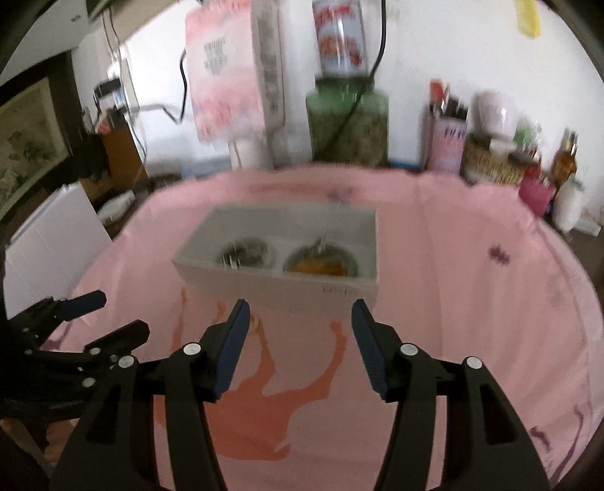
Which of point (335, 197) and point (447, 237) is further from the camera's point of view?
point (335, 197)

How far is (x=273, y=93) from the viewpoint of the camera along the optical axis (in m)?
0.294

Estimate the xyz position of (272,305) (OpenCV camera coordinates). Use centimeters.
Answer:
(-2.4, 5.2, 19.9)

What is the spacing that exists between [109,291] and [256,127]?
312mm

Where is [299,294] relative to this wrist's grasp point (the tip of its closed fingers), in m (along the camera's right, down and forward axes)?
(-0.001, 0.000, 0.049)

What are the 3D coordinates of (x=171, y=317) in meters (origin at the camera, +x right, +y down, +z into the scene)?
(-0.131, 0.072, 0.202)

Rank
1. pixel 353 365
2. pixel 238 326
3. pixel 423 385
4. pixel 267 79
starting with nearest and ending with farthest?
pixel 423 385 → pixel 238 326 → pixel 353 365 → pixel 267 79

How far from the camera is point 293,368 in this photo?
6.24 inches

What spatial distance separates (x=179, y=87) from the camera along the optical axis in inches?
14.23

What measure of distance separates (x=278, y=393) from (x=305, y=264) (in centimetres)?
11.9

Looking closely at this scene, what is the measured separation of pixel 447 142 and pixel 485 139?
72 mm

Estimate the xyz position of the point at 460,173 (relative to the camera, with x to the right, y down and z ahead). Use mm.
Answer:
(251, -115, 287)

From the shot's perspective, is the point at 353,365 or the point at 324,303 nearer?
the point at 353,365

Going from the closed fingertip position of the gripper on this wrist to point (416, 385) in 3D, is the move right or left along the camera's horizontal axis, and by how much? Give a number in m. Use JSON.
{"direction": "right", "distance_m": 0.035}

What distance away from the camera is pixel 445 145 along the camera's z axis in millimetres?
261

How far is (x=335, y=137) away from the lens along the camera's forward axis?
28.8 cm

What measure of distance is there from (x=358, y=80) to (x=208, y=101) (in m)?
0.221

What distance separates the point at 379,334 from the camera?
85mm

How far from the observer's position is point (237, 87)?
0.855 feet

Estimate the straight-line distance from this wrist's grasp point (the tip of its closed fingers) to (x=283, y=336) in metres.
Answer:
0.064

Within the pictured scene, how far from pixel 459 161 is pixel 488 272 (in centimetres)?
17.9

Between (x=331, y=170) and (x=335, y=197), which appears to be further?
(x=335, y=197)

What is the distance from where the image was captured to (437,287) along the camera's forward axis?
0.189m

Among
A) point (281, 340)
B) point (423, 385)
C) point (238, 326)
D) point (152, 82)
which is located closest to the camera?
point (423, 385)

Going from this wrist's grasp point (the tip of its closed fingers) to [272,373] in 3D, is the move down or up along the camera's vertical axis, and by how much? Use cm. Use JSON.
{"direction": "down", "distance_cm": 5.9}

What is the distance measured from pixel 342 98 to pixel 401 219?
0.569ft

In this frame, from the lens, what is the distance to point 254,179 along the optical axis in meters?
0.326
